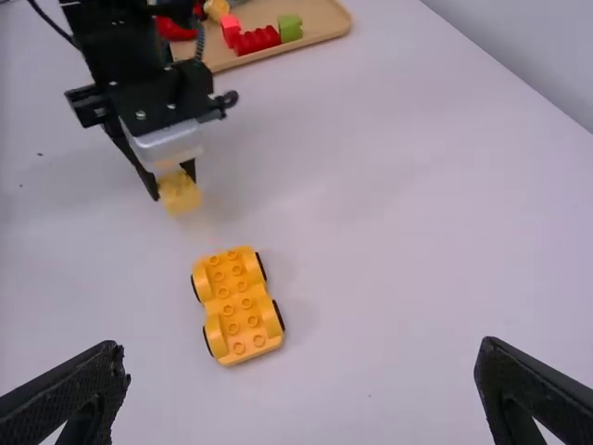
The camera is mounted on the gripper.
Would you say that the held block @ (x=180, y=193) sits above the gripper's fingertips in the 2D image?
yes

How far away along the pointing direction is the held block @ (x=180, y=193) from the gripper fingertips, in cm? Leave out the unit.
22.8

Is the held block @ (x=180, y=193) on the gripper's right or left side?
left

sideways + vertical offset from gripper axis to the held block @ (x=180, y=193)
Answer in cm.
left by 10.4, down by 3.9

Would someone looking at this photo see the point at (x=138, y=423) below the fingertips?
yes

